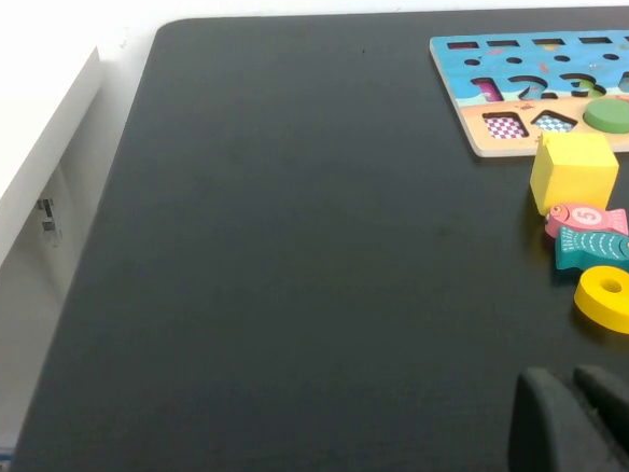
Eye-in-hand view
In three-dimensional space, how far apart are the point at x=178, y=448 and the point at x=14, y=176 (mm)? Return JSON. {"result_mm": 252}
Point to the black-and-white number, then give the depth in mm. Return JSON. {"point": null, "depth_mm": null}
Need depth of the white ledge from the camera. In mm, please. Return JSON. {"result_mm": 460}
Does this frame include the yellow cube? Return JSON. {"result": true}
